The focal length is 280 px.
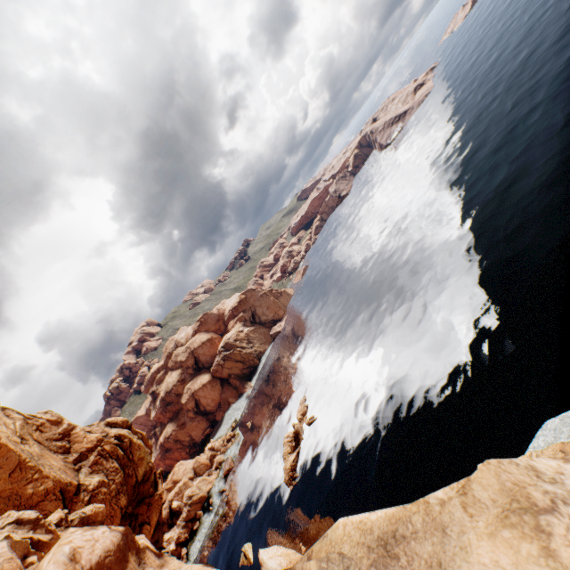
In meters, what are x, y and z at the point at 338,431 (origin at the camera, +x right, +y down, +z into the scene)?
(8.67, 23.57, 45.84)

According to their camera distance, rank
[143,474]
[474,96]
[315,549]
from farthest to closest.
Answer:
[474,96], [143,474], [315,549]

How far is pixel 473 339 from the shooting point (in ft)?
112

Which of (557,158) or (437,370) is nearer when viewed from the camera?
(437,370)

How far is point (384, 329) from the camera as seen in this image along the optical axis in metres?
51.3

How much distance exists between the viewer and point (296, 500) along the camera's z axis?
148 feet

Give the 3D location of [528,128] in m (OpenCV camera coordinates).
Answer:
(41.61, -26.70, 48.69)

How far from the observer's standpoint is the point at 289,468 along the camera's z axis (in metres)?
49.2

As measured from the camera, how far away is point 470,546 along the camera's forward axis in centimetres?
369

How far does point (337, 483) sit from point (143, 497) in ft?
99.8

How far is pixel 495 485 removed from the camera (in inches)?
155

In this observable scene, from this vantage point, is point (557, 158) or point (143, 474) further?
point (143, 474)

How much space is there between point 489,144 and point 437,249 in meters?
25.9

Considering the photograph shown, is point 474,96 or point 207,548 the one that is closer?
point 207,548

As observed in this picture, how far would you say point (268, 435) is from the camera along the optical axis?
66688 millimetres

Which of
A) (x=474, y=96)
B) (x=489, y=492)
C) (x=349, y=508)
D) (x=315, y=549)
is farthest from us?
(x=474, y=96)

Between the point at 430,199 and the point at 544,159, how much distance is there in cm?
2427

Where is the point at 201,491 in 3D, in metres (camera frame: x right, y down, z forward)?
(-21.44, 53.08, 73.38)

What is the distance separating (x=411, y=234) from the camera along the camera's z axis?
208ft

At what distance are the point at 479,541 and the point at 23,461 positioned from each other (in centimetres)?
4583

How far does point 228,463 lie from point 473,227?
7698 cm

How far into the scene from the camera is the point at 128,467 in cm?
4312

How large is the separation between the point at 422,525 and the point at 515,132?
69.0 meters
